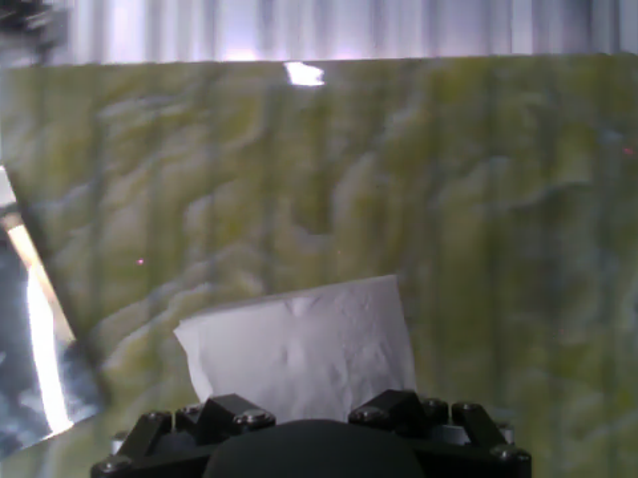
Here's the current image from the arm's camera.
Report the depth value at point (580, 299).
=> 43 centimetres
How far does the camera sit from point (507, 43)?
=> 43 centimetres
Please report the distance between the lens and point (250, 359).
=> 20 centimetres
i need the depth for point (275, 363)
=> 20 centimetres
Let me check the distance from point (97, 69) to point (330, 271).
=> 22 centimetres
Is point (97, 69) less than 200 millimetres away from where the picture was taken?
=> no
